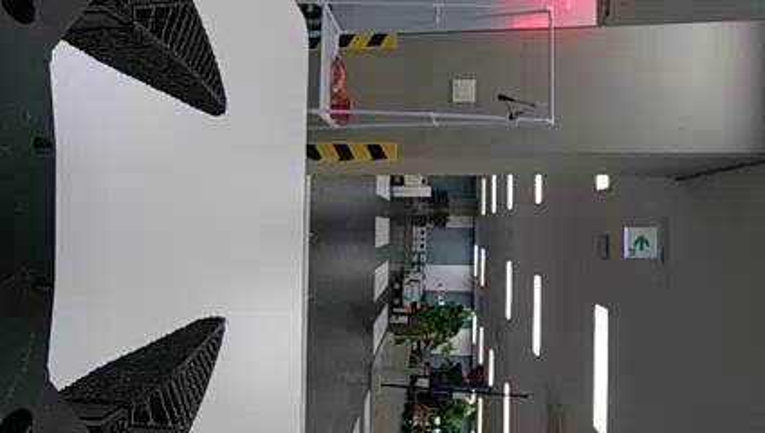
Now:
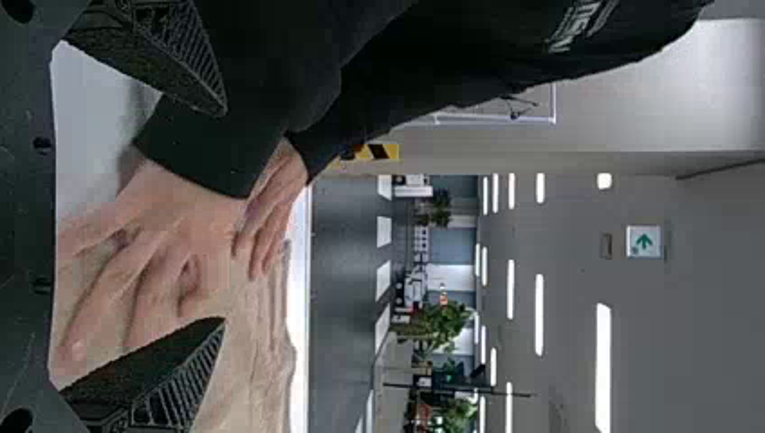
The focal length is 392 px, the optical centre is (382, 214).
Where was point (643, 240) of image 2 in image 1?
[640, 242]
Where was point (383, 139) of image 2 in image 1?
[382, 139]
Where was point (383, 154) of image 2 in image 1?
[381, 154]
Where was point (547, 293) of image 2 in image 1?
[545, 293]
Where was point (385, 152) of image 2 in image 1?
[383, 152]
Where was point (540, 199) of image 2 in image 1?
[538, 200]
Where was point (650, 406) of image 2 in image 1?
[648, 407]
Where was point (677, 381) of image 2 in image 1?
[675, 382]
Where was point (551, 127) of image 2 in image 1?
[549, 127]
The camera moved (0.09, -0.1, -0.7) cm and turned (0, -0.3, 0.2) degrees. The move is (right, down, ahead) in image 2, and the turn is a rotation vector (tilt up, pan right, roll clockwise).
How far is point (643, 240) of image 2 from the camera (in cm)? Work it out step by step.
Same point in image 1: (640, 242)
Lens distortion: small
With the camera's turn undone = (640, 242) rotated by (0, 0.3, -0.2) degrees = (643, 241)
Shift in y = 241 - 240 = 1 px, too small to triangulate
Depth by eye ≈ 282.8 cm
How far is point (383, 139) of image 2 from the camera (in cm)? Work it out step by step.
Same point in image 1: (382, 139)
Lens distortion: small
With the camera's turn undone = (382, 139) rotated by (0, 0.3, -0.2) degrees = (384, 139)
Shift in x = 384 - 383 = 1 px, too small to triangulate
Depth by eye ≈ 219.0 cm
